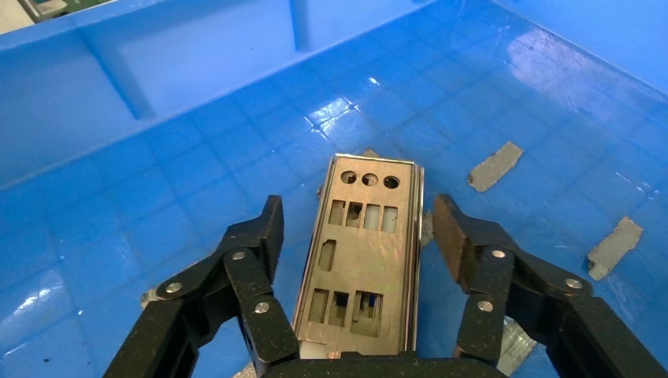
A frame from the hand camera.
Pixel column 451, row 256 and pixel column 491, row 335: which is further from the camera?
a) pixel column 451, row 256
b) pixel column 491, row 335
a
Note to self: check how much farther pixel column 501, row 194 is from the camera than pixel column 144, row 361.
a) 11.1 cm
b) 2.5 cm
c) 23.5 cm
d) 5.3 cm
a
How far apart are pixel column 501, row 194 and pixel column 49, row 42 in real space, point to point?
a) 33.7 cm
b) 23.8 cm
b
Pixel column 586, row 256 and pixel column 624, row 359: which of them is farther from the lens?
a) pixel column 624, row 359
b) pixel column 586, row 256
b
Does the gap between the lens and pixel column 49, row 42 exceed 7 cm?
a) Yes
b) No
a
